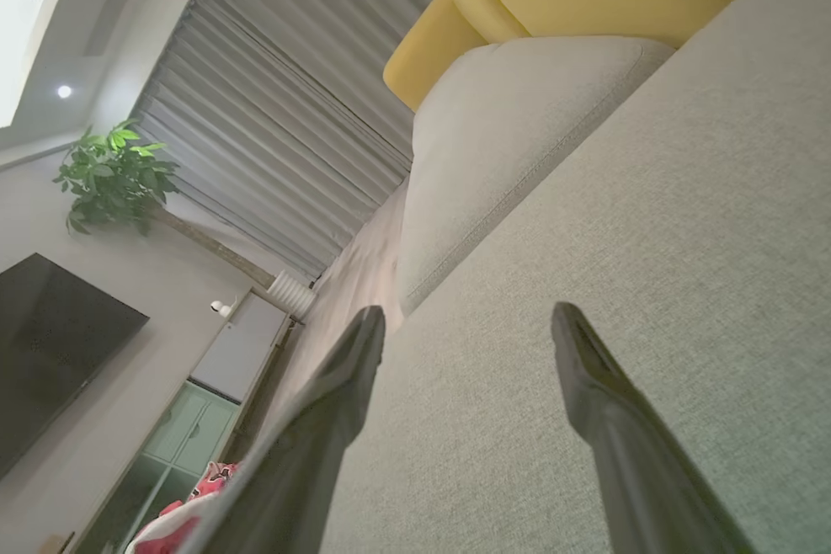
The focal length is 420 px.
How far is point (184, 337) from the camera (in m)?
2.823
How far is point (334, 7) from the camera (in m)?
3.161
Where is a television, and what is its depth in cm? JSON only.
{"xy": [6, 368], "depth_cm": 188.5}
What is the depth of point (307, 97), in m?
3.464
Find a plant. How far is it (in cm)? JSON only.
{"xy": [113, 178], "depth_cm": 275.1}
